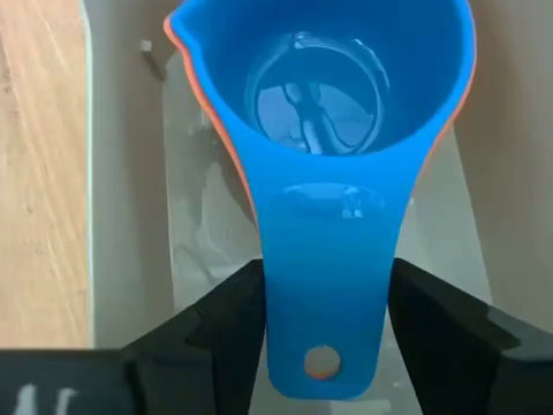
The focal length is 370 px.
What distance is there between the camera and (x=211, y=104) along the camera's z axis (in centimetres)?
8.5

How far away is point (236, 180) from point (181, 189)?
22 mm

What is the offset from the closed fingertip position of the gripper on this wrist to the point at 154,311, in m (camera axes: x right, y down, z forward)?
(-0.054, 0.015, 0.013)

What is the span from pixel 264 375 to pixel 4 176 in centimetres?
12.9

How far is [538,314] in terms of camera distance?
0.121 m

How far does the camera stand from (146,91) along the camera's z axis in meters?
0.140

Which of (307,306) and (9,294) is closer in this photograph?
(307,306)

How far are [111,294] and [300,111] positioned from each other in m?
0.077

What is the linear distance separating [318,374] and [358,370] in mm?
11

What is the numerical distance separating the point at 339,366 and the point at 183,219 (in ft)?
0.271

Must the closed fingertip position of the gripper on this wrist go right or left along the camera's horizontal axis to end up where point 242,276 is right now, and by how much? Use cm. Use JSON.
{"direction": "left", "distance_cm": 2.2}

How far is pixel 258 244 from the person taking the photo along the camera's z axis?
14.7 cm

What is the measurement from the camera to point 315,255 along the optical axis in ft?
0.284

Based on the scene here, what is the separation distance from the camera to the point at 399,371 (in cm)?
13.5

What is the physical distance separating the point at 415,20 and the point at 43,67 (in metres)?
0.153

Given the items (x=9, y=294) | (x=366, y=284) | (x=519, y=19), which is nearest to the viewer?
(x=366, y=284)

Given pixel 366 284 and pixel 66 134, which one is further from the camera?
pixel 66 134

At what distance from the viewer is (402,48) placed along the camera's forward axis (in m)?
0.105

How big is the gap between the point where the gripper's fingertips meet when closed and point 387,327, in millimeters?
48

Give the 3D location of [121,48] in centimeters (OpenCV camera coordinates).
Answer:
(-5.0, -5.1, 12.2)

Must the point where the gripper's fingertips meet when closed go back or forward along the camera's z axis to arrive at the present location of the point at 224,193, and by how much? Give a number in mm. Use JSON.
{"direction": "forward", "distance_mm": 43}

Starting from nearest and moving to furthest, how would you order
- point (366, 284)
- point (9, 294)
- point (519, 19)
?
point (366, 284)
point (519, 19)
point (9, 294)

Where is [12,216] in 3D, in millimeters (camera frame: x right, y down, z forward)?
(-104, 3, 149)

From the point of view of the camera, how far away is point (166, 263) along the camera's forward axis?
5.49 inches

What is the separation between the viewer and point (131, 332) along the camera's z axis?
10.4cm

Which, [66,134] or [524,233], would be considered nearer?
[524,233]

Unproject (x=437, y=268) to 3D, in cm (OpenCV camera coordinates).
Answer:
(6.3, 2.4, 14.3)
